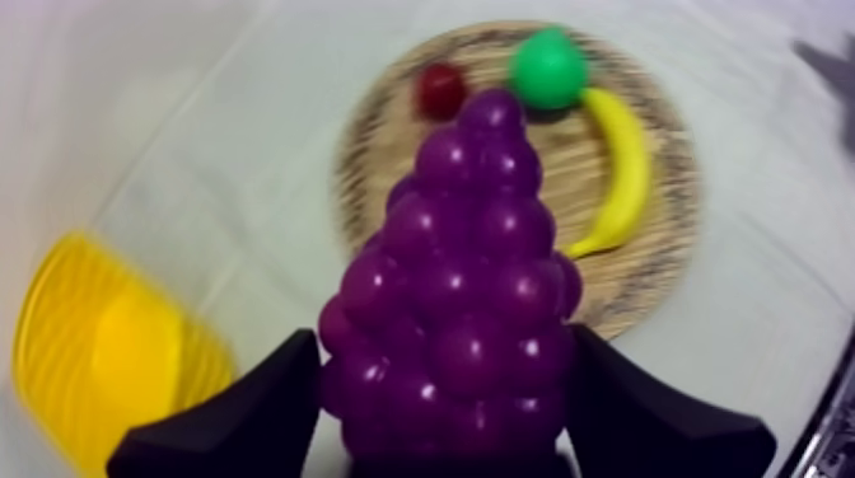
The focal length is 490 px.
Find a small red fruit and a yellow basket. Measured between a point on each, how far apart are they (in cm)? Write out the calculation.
Small red fruit: at (440, 85), depth ≈ 41.6 cm
Yellow basket: at (120, 362), depth ≈ 45.5 cm
Difference in the image plane ≈ 44.3 cm
Depth difference = 45.5 − 41.6 = 3.9 cm
Straight-line distance = √(difference in the image plane² + depth difference²) = √(44.3² + 3.9²) = 44.5 cm
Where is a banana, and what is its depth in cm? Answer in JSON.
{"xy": [621, 210], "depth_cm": 36.7}
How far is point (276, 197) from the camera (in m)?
0.473
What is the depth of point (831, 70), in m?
0.387
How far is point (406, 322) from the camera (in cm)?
11.2
